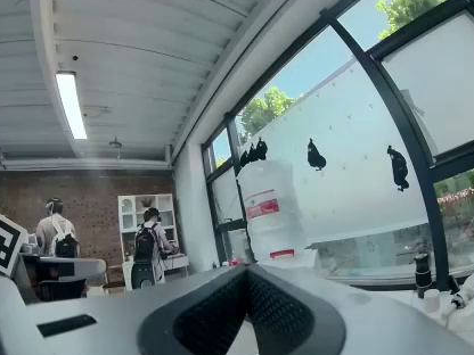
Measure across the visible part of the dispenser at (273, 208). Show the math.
Real size ≈ 24.1 cm
Edges: (246, 214), (298, 204)
Size in pixels = √((298 - 246)² + (214 - 204)²) = 53 px
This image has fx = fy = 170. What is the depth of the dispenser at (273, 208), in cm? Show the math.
Depth = focal length × real size / size in pixels = 170 × 24.1 / 53 = 77.3 cm
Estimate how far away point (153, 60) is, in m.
1.60
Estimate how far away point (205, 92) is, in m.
2.07
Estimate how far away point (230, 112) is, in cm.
237.7
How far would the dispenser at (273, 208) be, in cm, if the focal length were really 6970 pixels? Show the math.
Depth = focal length × real size / size in pixels = 6970 × 24.1 / 53 = 3169.4 cm
